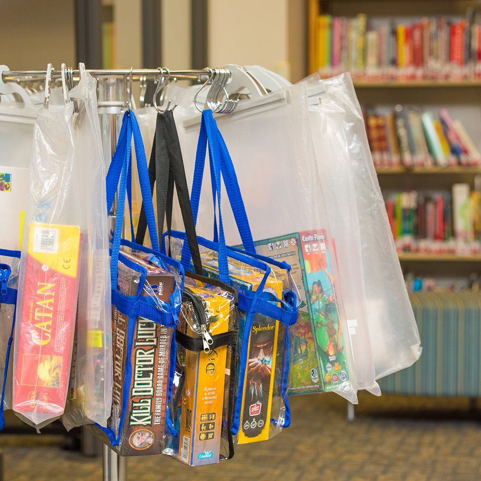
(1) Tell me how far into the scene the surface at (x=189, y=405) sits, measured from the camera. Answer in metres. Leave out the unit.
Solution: 1.43
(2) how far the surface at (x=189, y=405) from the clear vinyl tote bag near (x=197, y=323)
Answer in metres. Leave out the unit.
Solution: 0.12
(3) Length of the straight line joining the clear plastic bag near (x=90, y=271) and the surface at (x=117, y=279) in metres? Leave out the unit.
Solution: 0.04
